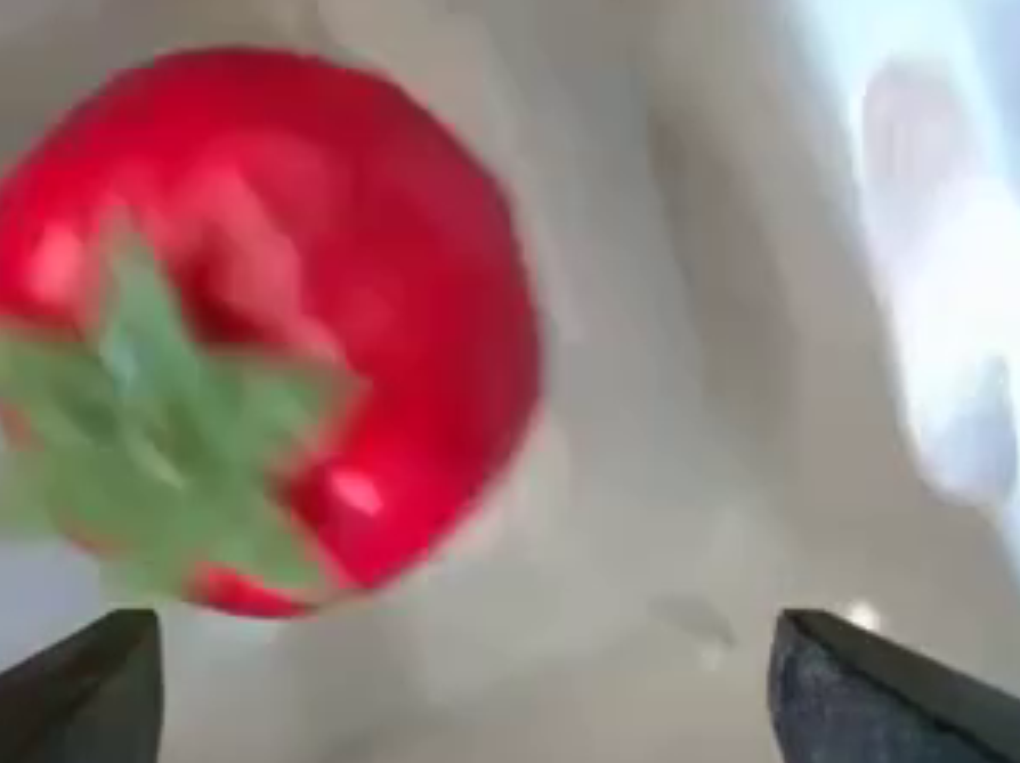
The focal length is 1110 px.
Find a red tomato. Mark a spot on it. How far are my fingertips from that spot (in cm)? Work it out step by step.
Where the fingertips would meet: at (483, 668), depth ≈ 11.0 cm
Red tomato: at (316, 210), depth ≈ 11.2 cm
Ahead = object depth - fingertip depth = 11.2 - 11.0 = 0.2 cm
Right of the fingertips ≈ -1.7 cm
Down from the fingertips ≈ -4.6 cm
Total distance = √(ahead² + right² + down²) = √(0.2² + (-1.7)² + (-4.6)²) = 4.9 cm
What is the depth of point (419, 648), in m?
0.196
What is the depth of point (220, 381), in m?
0.111
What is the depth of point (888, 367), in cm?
15.4
